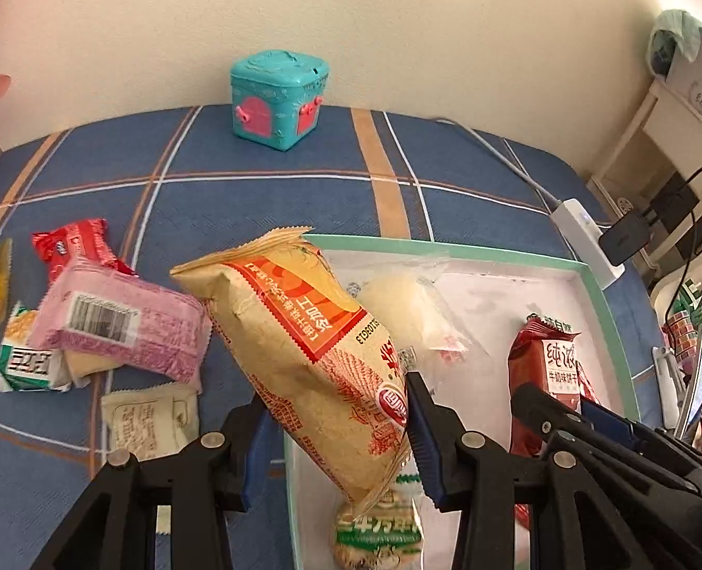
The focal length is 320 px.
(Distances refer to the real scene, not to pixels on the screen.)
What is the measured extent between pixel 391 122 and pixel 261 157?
0.590 ft

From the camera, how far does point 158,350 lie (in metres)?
0.140

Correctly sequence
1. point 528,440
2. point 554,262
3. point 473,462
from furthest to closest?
1. point 554,262
2. point 528,440
3. point 473,462

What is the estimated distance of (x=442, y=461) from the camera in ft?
0.226

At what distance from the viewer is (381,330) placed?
0.100 m

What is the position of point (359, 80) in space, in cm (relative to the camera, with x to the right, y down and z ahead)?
(1.3, -25.5, 34.1)

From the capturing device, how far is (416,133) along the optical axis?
1.173ft

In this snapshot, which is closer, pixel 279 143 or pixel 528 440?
pixel 528 440

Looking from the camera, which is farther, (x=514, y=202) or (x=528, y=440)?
(x=514, y=202)

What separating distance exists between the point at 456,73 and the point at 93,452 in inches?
20.67

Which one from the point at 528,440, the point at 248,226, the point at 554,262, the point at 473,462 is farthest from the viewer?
the point at 554,262

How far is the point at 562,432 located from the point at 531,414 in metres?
0.028

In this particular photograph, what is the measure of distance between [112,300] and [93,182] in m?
0.199

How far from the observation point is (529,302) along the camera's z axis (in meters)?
0.250

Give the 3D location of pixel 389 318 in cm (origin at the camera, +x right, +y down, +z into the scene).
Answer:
(2.1, 1.8, 16.9)

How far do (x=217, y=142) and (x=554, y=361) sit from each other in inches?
13.23

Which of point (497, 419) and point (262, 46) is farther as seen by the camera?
point (262, 46)

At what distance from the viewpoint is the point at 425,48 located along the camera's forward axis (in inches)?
12.09

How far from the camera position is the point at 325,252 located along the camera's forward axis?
0.211m

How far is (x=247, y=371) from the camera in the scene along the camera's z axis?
3.38 inches

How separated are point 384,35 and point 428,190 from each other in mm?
206

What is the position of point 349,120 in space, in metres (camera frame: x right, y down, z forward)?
(0.000, -0.196, 0.347)

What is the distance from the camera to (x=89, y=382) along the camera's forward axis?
14.4 centimetres
